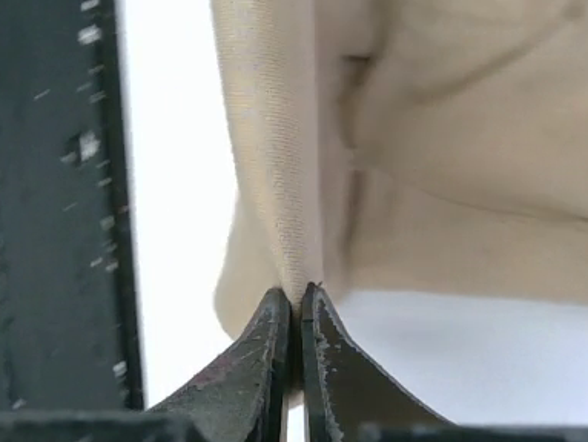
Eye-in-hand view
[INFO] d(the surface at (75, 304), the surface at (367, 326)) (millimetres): 154
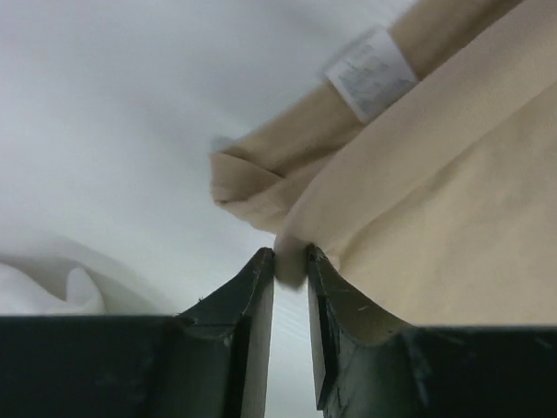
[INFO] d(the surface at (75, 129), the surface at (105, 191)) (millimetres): 37
